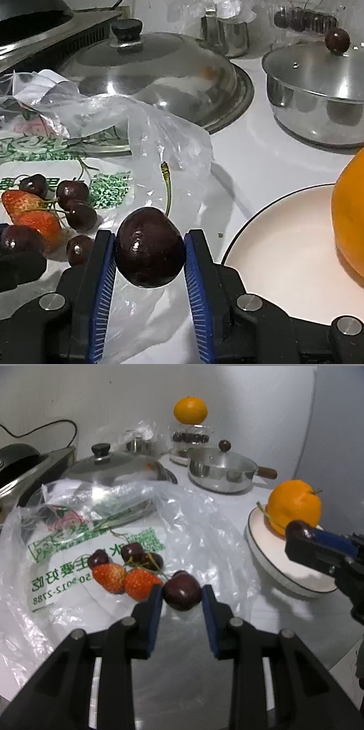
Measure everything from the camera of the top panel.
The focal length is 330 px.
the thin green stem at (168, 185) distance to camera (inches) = 8
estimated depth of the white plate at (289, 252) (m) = 0.20
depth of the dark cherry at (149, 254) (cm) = 11
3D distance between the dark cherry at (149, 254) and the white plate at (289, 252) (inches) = 5
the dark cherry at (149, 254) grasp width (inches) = 1
